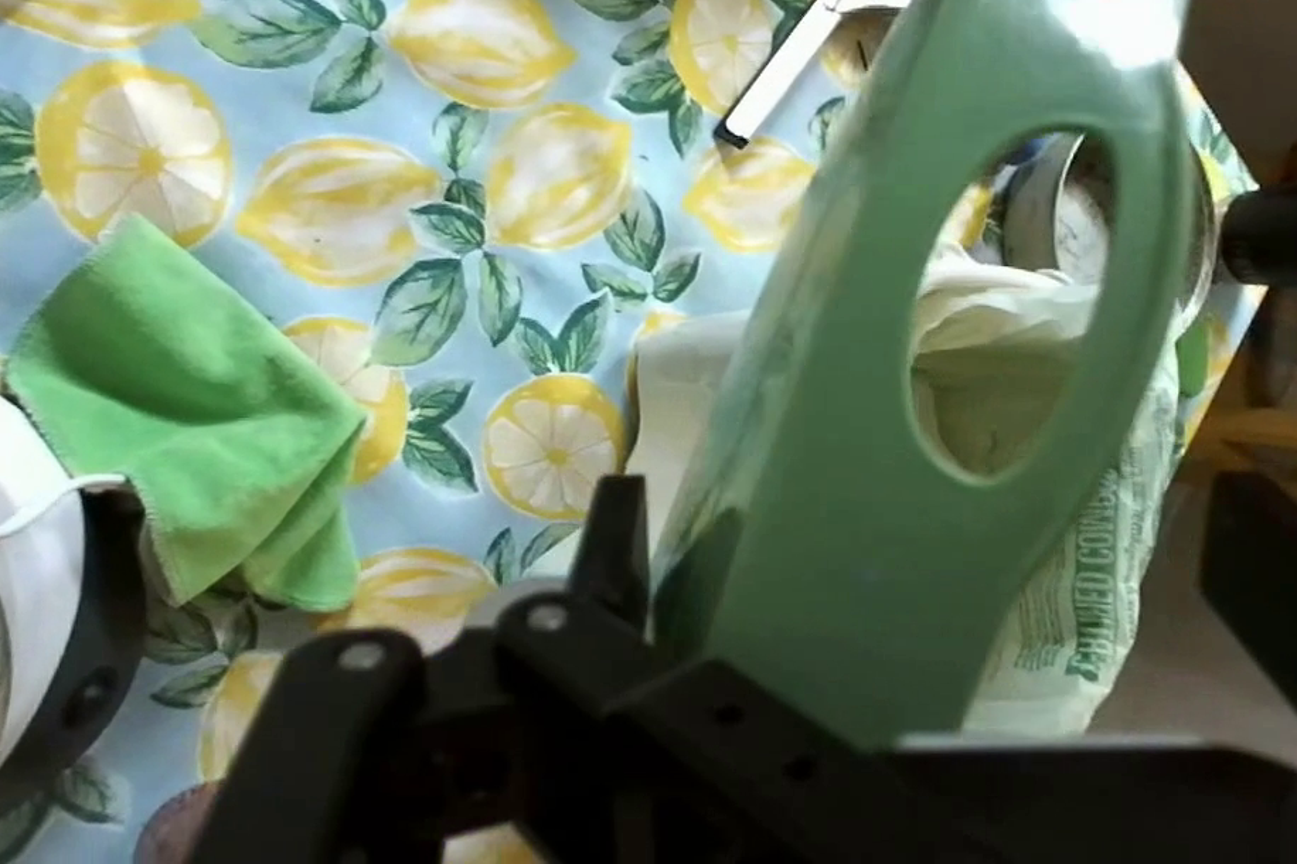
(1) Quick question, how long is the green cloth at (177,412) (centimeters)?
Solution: Approx. 17 cm
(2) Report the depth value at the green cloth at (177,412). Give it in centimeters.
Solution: Approx. 42 cm
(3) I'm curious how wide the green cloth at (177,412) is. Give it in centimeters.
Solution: Approx. 9 cm
